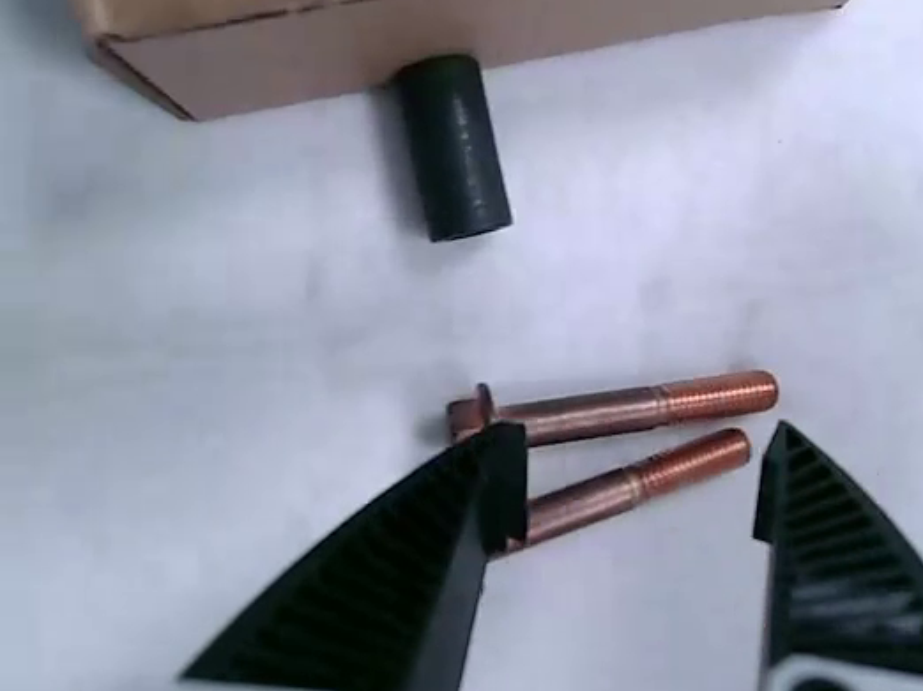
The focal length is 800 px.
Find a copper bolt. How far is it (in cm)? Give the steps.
Position in the image: (639, 409)
Endpoints: (448, 418), (775, 402)
Apparent span = √((775 − 448)² + (418 − 402)²) = 327 px
Real span ≈ 7.2 cm
Depth = focal length × real span ÷ apparent span = 800 × 7.2 ÷ 327 = 17.6 cm
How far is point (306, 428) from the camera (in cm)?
16.6
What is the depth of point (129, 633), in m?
0.16
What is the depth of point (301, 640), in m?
0.09
